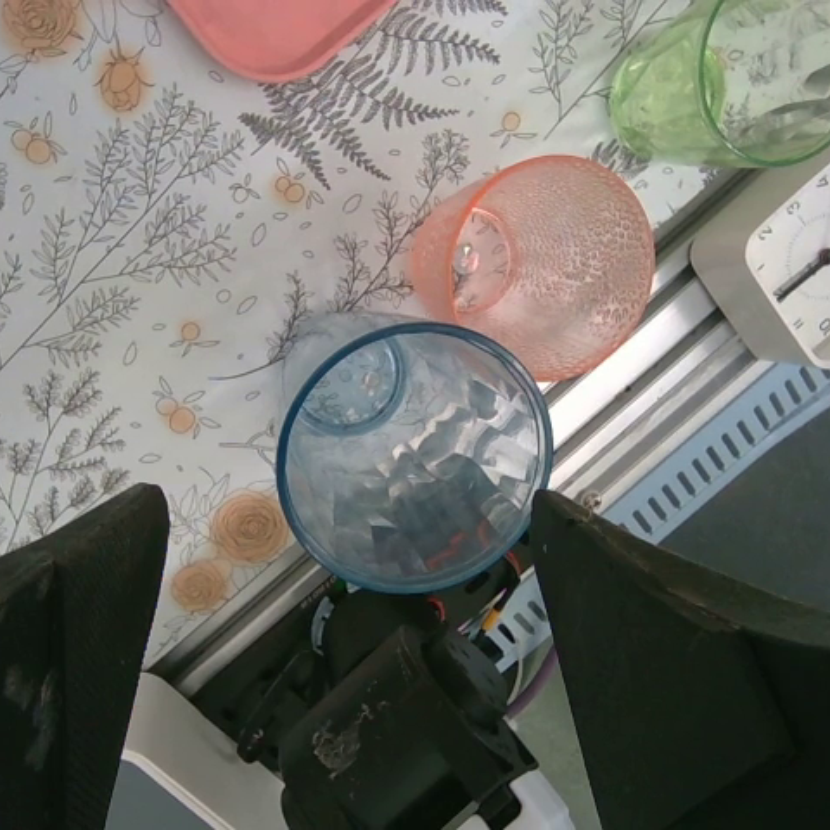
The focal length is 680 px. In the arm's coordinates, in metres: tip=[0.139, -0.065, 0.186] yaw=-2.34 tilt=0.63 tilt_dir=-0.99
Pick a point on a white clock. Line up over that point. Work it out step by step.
White clock: at (799, 260)
Spot straight below the gripper: (295, 372)
Offset right in the picture ≈ 0.243 m
Offset up in the picture ≈ 0.046 m
Picture right, in the arm's axes = (cos(yaw), sin(yaw)) = (cos(-2.34), sin(-2.34)) = (-0.696, -0.718)
Picture up, in the arm's axes = (-sin(yaw), cos(yaw)) = (0.718, -0.696)
Move = offset right · picture right + offset up · picture up = 0.243 · (-0.696, -0.718) + 0.046 · (0.718, -0.696) = (-0.136, -0.206) m
New position = tip + move = (0.139, -0.065) + (-0.136, -0.206) = (0.003, -0.271) m
Distance to move = √((-0.136)² + (-0.206)²) = 0.247 m
Lined up before the move (within 0.02 m)? 0.247 ≥ 0.02, so no
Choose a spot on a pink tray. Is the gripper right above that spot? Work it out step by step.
Pink tray: at (275, 42)
Spot straight below the gripper: (295, 372)
Offset right in the picture ≈ -0.003 m
Offset up in the picture ≈ 0.139 m
Picture right, in the arm's axes = (cos(yaw), sin(yaw)) = (cos(-2.34), sin(-2.34)) = (-0.696, -0.718)
Picture up, in the arm's axes = (-sin(yaw), cos(yaw)) = (0.718, -0.696)
Move = offset right · picture right + offset up · picture up = -0.003 · (-0.696, -0.718) + 0.139 · (0.718, -0.696) = (0.102, -0.095) m
New position = tip + move = (0.139, -0.065) + (0.102, -0.095) = (0.241, -0.160) m
Distance to move = √(0.102² + (-0.095)²) = 0.139 m
Lined up (within 0.02 m)? 0.139 ≥ 0.02, so no
